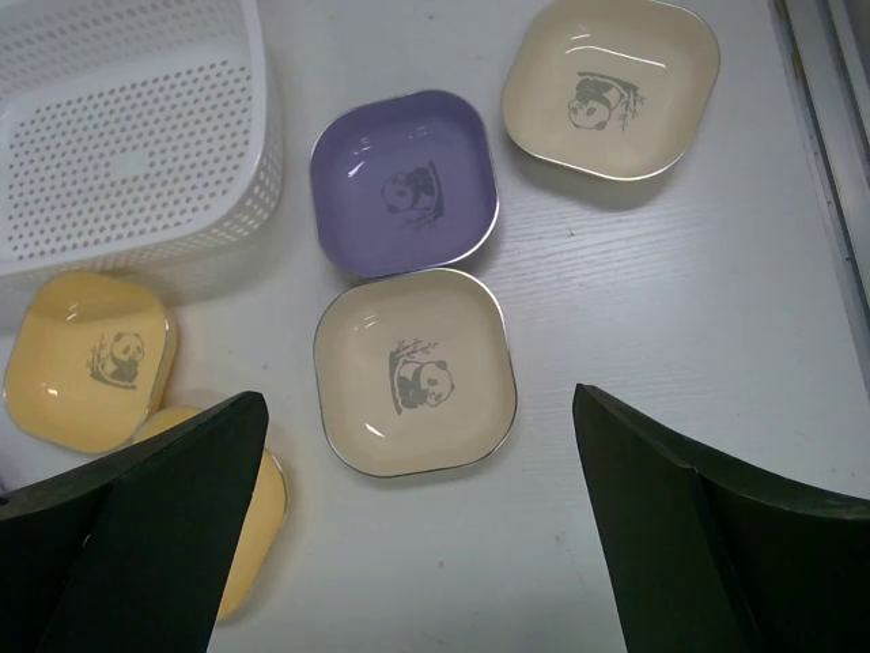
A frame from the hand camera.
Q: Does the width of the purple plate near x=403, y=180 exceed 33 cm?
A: No.
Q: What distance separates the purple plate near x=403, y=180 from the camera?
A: The purple plate near x=403, y=180 sits about 44.6 cm away.
